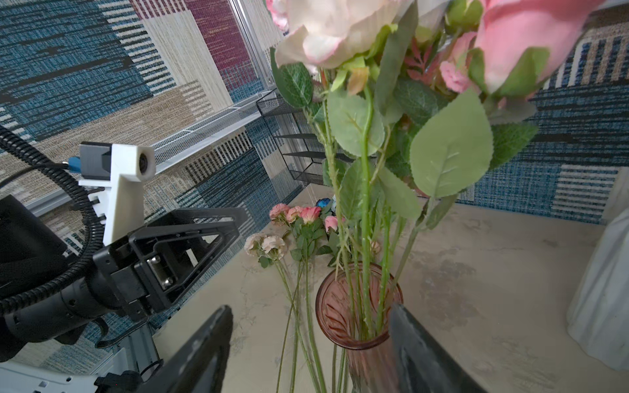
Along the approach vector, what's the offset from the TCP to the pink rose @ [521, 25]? Approximately 6.1 centimeters.
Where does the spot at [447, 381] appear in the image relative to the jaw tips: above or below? Below.
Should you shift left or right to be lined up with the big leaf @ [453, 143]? Right.
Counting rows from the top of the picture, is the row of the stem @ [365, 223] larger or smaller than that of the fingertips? Smaller.
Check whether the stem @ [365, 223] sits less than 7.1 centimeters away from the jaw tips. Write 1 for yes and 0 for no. 0
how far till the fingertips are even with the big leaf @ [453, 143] Approximately 7.0 centimeters.
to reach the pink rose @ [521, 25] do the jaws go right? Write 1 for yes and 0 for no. 1
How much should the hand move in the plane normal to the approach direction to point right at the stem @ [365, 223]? Right by 4.8 centimeters and down by 2.2 centimeters.
